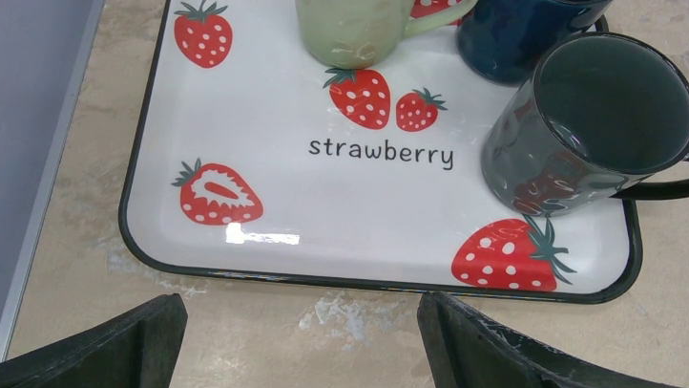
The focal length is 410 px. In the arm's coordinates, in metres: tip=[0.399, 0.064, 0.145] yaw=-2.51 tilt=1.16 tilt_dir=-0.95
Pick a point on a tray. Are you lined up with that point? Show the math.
Tray: at (372, 282)
Going straight down, the gripper lands at: (308, 335)
Offset right in the picture ≈ 0.041 m
Offset up in the picture ≈ 0.033 m
Picture right, in the arm's axes = (cos(yaw), sin(yaw)) = (cos(-2.51), sin(-2.51)) = (-0.807, -0.590)
Picture up, in the arm's axes = (-sin(yaw), cos(yaw)) = (0.590, -0.807)
Move = offset right × picture right + offset up × picture up = 0.041 × (-0.807, -0.590) + 0.033 × (0.590, -0.807) = (-0.014, -0.051) m
Goal = tip + move = (0.399, 0.064) + (-0.014, -0.051) = (0.385, 0.013) m
Length of the move = √((-0.014)² + (-0.051)²) = 0.053 m
Lined up (within 0.02 m)? 0.053 ≥ 0.02, so no
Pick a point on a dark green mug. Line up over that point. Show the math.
Dark green mug: at (582, 124)
Going straight down, the gripper lands at: (308, 335)
Offset right in the picture ≈ 0.193 m
Offset up in the picture ≈ 0.142 m
Picture right, in the arm's axes = (cos(yaw), sin(yaw)) = (cos(-2.51), sin(-2.51)) = (-0.807, -0.590)
Picture up, in the arm's axes = (-sin(yaw), cos(yaw)) = (0.590, -0.807)
Move = offset right × picture right + offset up × picture up = 0.193 × (-0.807, -0.590) + 0.142 × (0.590, -0.807) = (-0.072, -0.228) m
Goal = tip + move = (0.399, 0.064) + (-0.072, -0.228) = (0.327, -0.164) m
Length of the move = √((-0.072)² + (-0.228)²) = 0.239 m
Lined up already (within 0.02 m)? 0.239 ≥ 0.02, so no
